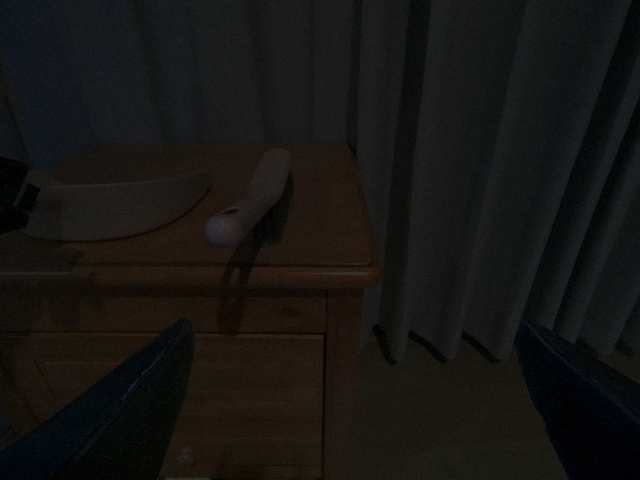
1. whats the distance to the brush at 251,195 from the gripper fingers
Approximately 27.6 centimetres
